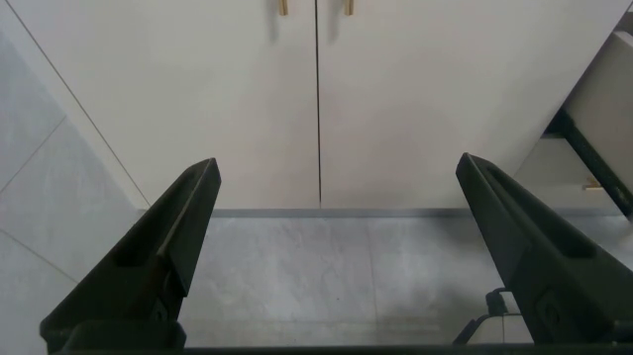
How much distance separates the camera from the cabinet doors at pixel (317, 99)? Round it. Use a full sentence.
Relative to the camera, the cabinet doors at pixel (317, 99) sits at a depth of 52 cm.

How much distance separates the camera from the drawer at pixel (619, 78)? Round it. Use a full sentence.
Relative to the camera, the drawer at pixel (619, 78) sits at a depth of 45 cm.

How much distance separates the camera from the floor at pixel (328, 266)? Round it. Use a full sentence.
Relative to the camera, the floor at pixel (328, 266) sits at a depth of 75 cm.

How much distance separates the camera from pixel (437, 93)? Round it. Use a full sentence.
Relative to the camera, pixel (437, 93) sits at a depth of 51 cm.

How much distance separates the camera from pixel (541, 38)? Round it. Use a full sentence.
Relative to the camera, pixel (541, 38) sits at a depth of 45 cm.

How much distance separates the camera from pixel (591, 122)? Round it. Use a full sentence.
Relative to the camera, pixel (591, 122) sits at a depth of 49 cm.

